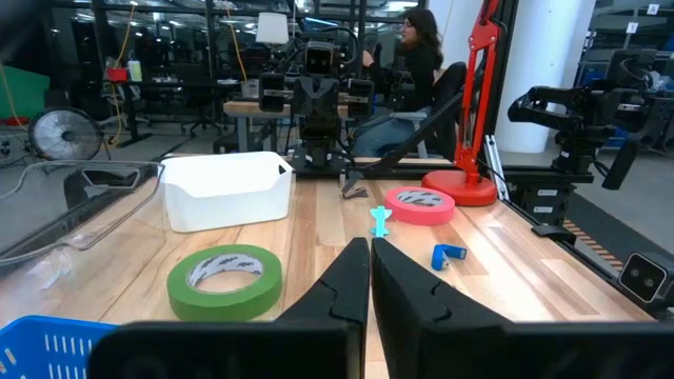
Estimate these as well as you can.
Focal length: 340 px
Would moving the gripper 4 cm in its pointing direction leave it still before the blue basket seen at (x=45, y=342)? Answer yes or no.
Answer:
Yes.
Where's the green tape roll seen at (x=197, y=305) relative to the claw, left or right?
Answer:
left
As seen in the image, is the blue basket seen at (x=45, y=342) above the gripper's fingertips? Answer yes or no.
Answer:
No.
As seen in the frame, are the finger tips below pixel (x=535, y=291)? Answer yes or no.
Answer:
No.
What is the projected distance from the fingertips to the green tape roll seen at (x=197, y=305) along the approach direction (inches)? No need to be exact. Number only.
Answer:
7
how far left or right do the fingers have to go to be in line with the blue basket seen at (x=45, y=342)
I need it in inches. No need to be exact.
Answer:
9 left
